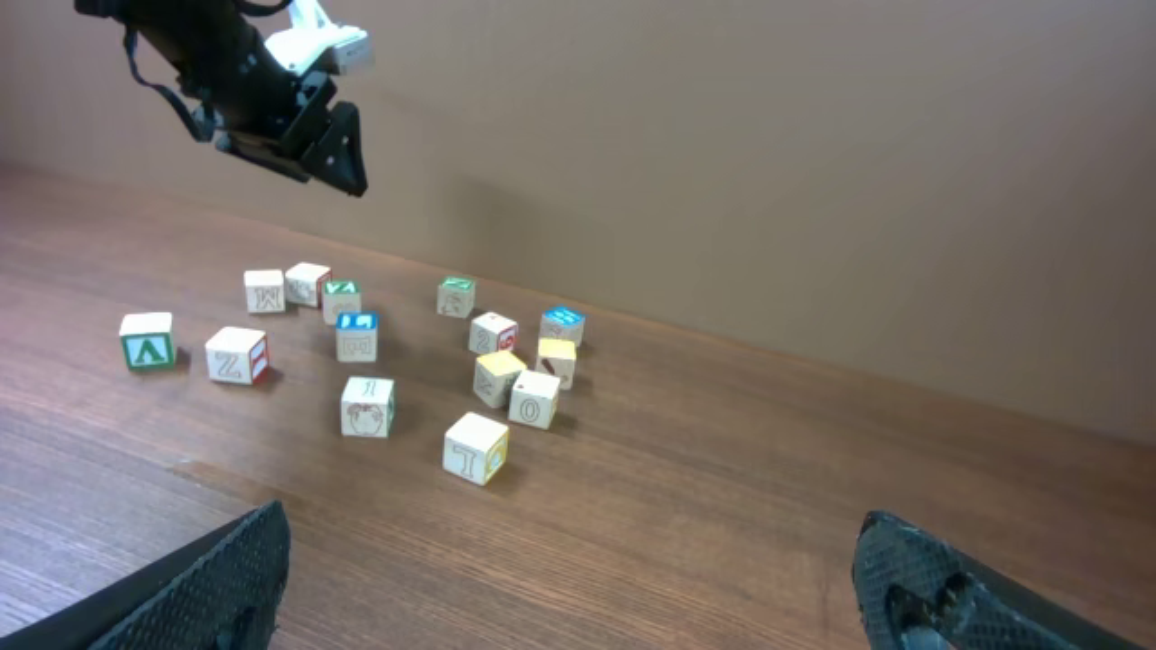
If the image were flipped horizontally, which would be further left, the small wooden cube at pixel (147, 327) or the cream oval-marked cube at pixel (475, 448)?
Answer:
The cream oval-marked cube
If someone named the wrong side of the small wooden cube at pixel (147, 327) for the cream oval-marked cube at pixel (475, 448) from the camera's view, which side would the error say: right or left?
Answer:
Left
If the picture were flipped upside down, would the cream oval-marked cube at pixel (475, 448) be above the small wooden cube at pixel (147, 327)?
Answer:
Yes
